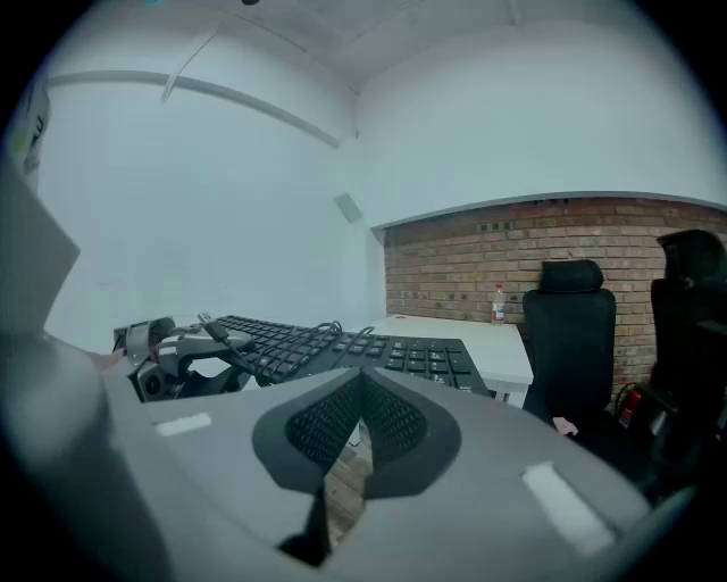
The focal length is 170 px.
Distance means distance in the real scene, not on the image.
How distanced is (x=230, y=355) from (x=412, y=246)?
1.337 metres

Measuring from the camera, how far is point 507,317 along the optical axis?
34.10 inches

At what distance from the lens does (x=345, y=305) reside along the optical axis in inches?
48.94

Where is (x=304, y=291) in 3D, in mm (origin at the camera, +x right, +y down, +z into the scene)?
(-366, 13, 1029)

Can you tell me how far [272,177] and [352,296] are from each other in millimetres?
963

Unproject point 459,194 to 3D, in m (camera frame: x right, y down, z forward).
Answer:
(0.599, -0.595, 0.921)

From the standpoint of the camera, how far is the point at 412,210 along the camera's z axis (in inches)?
44.66

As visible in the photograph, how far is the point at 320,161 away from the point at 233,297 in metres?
1.119

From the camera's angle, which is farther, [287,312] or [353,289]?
[353,289]

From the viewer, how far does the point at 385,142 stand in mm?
1259

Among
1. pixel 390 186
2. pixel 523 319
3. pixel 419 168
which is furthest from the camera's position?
pixel 390 186

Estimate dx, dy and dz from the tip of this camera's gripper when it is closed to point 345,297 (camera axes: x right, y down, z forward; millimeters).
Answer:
(-127, 4, 1139)

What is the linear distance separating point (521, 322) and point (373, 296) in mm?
1052

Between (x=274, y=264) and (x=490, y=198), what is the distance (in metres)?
1.302

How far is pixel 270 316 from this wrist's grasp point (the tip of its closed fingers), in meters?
0.920

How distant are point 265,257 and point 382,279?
91.4 centimetres

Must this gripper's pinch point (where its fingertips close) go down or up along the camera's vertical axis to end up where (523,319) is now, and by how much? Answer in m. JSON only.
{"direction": "down", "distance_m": 0.129}

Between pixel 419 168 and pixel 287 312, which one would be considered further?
pixel 419 168

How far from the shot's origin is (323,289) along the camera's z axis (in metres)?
1.120

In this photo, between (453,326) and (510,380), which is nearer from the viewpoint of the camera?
(510,380)

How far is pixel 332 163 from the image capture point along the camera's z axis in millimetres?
1182

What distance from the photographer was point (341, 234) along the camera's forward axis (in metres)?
1.242

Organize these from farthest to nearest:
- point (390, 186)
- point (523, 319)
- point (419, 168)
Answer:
1. point (390, 186)
2. point (419, 168)
3. point (523, 319)

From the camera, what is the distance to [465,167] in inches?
34.36

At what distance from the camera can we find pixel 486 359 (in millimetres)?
538

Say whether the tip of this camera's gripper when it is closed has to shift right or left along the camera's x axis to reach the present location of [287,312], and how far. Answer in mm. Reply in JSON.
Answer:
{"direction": "left", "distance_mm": 434}

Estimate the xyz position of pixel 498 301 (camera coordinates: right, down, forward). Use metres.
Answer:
(0.772, 0.071, 0.844)
